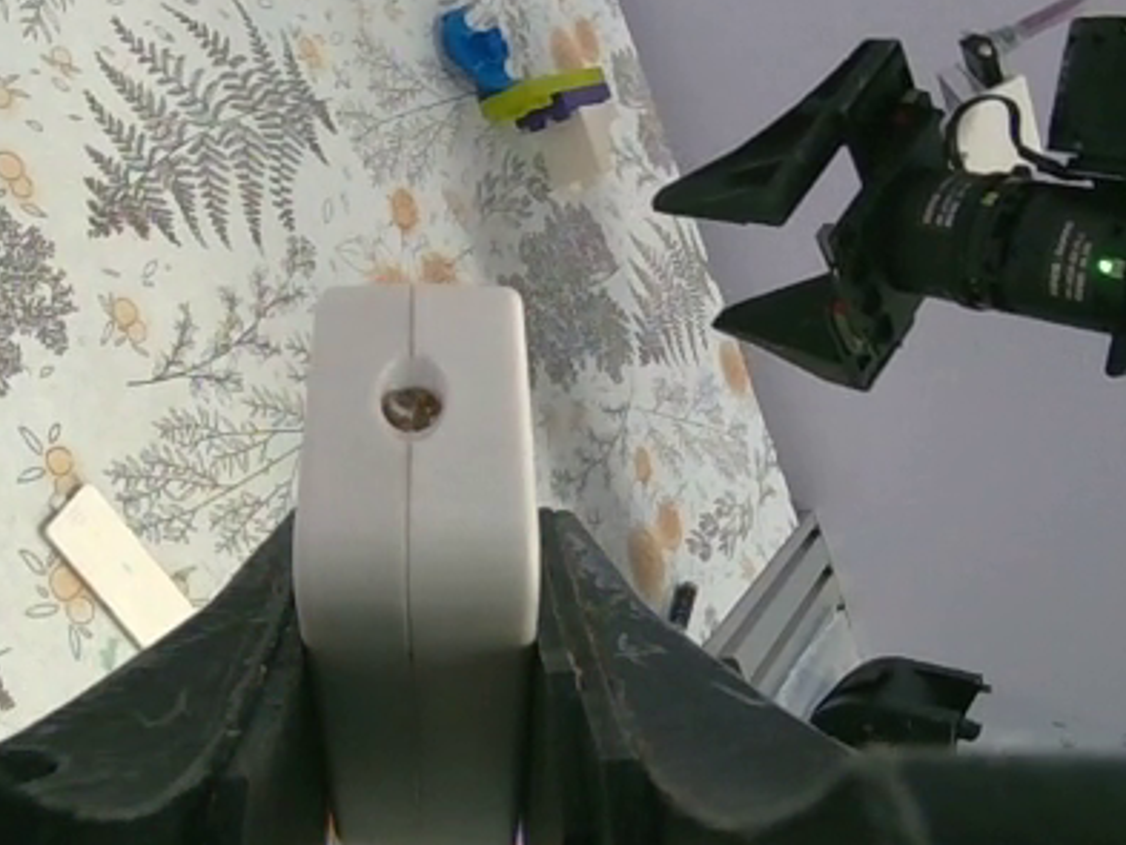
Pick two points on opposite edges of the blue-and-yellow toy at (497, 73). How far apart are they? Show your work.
Actual span ~ 8.1 cm
Edges: (442, 49), (578, 109)
Span in pixels = sqrt((578 - 442)**2 + (109 - 49)**2) = 149 px
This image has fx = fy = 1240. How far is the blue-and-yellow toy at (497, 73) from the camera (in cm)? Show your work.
Distance from the camera = focal length * actual span / span in pixels = 1240 * 8.1 / 149 = 67.4 cm
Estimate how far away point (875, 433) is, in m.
0.856
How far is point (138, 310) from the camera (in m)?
0.420
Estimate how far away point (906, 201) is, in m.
0.527
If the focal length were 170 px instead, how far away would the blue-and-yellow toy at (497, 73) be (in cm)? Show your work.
Distance from the camera = focal length * actual span / span in pixels = 170 * 8.1 / 149 = 9.2 cm
